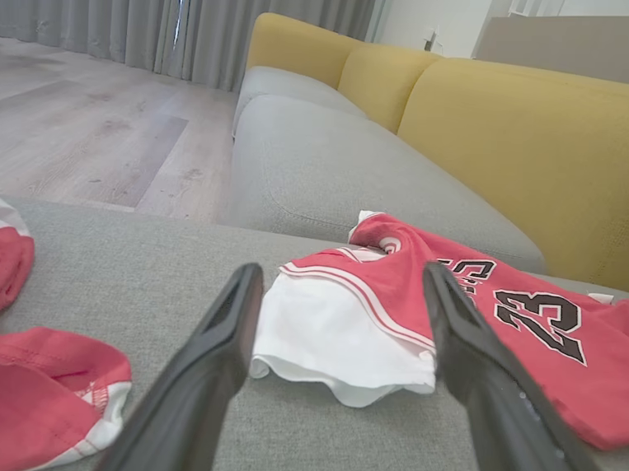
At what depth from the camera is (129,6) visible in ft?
10.147

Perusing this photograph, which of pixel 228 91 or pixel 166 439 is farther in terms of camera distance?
pixel 228 91

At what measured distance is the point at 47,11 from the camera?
9.903ft

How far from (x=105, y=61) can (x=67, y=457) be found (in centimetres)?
362.5

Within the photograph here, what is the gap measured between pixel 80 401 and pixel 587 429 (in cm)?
27.8

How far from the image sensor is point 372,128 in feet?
4.490

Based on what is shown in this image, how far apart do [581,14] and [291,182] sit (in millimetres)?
1599

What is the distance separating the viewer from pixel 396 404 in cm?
23.2

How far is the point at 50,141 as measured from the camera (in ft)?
4.823

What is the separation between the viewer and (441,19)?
2121mm

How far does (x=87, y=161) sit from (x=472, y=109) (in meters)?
1.246

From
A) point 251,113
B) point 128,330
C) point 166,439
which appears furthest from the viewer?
point 251,113

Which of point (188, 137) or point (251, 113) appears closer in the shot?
point (251, 113)

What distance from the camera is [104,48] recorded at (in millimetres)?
3187

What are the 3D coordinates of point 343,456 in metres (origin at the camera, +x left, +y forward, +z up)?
(-0.014, 0.196, -0.110)

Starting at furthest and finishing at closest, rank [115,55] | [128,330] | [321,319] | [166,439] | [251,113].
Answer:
[115,55] → [251,113] → [321,319] → [128,330] → [166,439]

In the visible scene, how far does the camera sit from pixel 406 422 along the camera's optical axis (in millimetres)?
222

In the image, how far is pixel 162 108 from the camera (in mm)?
2299

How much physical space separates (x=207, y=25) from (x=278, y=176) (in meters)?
3.043

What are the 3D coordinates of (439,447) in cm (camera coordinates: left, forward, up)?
(-6.8, 21.2, -11.6)

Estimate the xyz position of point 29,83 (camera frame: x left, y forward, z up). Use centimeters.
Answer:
(141.7, 206.4, 75.8)

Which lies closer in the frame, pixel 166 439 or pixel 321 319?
pixel 166 439

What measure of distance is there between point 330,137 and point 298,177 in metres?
0.343
